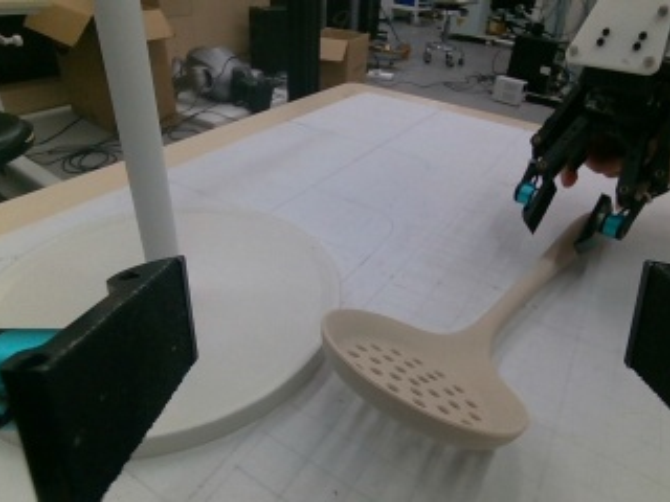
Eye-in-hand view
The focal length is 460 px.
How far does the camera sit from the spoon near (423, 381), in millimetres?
The camera is 200 mm from the spoon near (423, 381).
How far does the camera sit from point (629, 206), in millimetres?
The camera is 291 mm from point (629, 206).
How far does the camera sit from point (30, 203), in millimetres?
The camera is 385 mm from point (30, 203).
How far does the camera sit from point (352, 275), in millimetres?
The camera is 322 mm from point (352, 275).
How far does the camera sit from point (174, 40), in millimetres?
The camera is 2610 mm from point (174, 40).
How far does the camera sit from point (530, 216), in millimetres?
The camera is 321 mm from point (530, 216).
